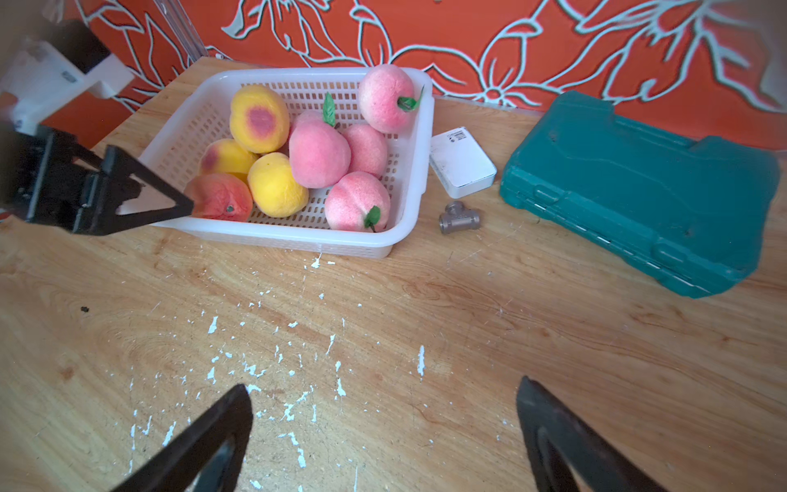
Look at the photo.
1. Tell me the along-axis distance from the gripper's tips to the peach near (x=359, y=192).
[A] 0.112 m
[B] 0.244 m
B
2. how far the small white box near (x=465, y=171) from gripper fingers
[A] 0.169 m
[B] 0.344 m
B
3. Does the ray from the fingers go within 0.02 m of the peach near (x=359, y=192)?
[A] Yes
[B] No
B
